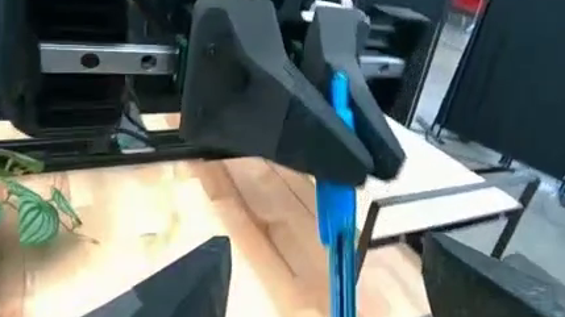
Input: The blue pen located at (337,222) vs the spot at (472,253): is the first one farther from the camera?
Output: yep
Input: the spot at (563,279) or the spot at (536,124) nearer to camera
Answer in a sentence.
Output: That would be the spot at (563,279).
Input: State how much farther from the camera the spot at (464,116) is than the spot at (157,308). Tell me briefly.
Output: 294.4 cm, approximately.
Input: Estimate how far from the lens the spot at (489,126) is. Answer in a sentence.
Output: I'd estimate 288.2 cm.
